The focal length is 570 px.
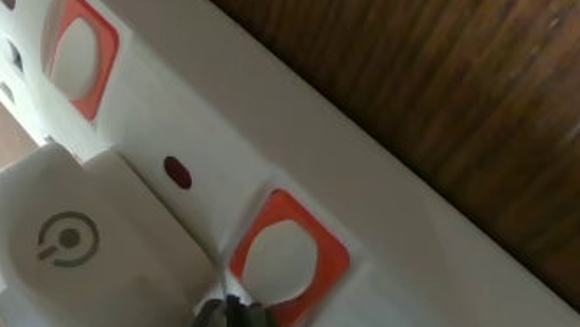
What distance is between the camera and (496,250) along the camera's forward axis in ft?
0.29

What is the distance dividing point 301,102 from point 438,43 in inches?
0.99

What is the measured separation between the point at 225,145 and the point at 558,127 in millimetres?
46

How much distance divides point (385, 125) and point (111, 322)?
0.05 meters

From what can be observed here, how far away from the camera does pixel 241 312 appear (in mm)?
87

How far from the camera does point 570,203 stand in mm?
78

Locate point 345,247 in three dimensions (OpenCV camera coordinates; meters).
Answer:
(0.008, 0.012, 0.084)

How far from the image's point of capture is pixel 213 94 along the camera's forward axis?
3.57 inches

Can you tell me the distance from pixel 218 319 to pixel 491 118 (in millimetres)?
47

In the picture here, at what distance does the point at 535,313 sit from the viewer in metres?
0.08

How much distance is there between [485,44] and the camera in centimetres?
7.3

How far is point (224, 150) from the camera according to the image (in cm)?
8.9

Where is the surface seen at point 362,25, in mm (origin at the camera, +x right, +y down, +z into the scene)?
(11, -20, 84)

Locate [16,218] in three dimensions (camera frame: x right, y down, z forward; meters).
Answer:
(-0.043, 0.009, 0.086)

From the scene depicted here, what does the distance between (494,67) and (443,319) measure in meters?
0.03

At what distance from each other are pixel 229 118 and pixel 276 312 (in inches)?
1.30

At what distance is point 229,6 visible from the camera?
10.3 cm

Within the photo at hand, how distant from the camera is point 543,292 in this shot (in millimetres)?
85
